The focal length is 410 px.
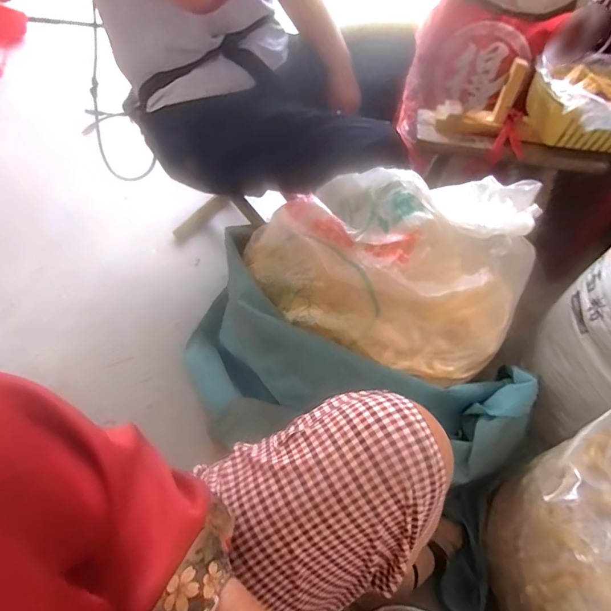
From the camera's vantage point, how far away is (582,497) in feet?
1.59

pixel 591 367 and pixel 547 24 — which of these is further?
pixel 547 24

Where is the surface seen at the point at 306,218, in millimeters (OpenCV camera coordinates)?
(2, -134, 635)

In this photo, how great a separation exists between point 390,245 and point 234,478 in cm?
41.3

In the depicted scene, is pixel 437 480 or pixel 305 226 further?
pixel 305 226

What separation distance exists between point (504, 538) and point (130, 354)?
77.3cm

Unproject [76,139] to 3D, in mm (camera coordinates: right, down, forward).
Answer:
(-743, -538, 1340)

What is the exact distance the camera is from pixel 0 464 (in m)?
0.20

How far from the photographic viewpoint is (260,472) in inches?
13.34

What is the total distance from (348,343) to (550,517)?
1.110 ft

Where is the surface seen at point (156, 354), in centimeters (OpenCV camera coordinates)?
(-32.7, 10.7, 90.4)

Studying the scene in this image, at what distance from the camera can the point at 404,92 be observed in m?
1.08

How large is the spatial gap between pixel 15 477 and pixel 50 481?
2.6 centimetres

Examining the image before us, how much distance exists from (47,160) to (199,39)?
91.4 cm

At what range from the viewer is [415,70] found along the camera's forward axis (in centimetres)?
103.0

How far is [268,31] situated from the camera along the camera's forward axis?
30.56 inches

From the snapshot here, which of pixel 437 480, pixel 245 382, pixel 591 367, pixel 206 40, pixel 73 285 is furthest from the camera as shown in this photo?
pixel 73 285

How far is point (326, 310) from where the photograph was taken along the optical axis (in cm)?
67.4

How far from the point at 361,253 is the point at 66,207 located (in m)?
1.01

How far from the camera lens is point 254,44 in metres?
0.75

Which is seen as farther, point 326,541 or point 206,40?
point 206,40

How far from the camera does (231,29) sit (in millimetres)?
700

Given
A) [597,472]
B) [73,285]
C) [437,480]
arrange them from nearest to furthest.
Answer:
1. [437,480]
2. [597,472]
3. [73,285]
